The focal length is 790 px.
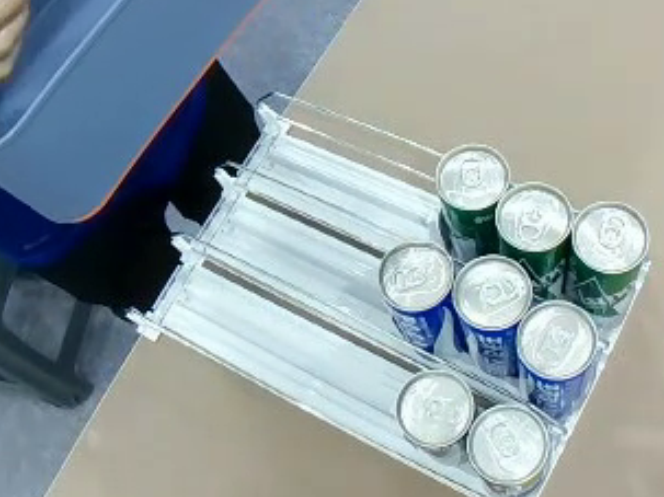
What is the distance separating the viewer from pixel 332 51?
787 mm

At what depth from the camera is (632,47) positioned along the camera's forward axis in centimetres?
70.7

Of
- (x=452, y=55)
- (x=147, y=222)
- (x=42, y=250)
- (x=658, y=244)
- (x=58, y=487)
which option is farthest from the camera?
(x=147, y=222)

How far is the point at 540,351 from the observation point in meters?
0.477

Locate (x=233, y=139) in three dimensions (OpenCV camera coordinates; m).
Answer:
(-0.125, -0.140, 0.993)

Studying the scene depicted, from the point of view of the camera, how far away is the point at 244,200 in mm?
733

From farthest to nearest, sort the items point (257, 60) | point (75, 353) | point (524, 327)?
point (257, 60) > point (75, 353) > point (524, 327)

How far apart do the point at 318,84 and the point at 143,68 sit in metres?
0.304

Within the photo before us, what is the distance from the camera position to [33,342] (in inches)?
69.08

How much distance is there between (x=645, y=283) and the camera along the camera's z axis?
0.619m

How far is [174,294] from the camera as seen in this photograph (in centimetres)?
71.1

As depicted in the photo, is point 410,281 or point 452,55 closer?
point 410,281

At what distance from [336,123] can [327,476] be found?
0.330 m

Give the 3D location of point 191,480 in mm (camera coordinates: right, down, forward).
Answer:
(-121, 197, 646)

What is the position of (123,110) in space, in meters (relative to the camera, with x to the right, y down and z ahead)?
(-0.136, -0.091, 0.498)

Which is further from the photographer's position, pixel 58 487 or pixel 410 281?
pixel 58 487

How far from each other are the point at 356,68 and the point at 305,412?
34.1 cm

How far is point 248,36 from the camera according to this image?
2.061 metres

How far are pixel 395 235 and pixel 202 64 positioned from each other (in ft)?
0.777

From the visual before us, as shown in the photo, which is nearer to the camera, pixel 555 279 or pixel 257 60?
pixel 555 279

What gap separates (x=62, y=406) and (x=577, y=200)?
140.7cm

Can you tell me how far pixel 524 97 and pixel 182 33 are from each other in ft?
1.133

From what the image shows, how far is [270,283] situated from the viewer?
0.693 metres
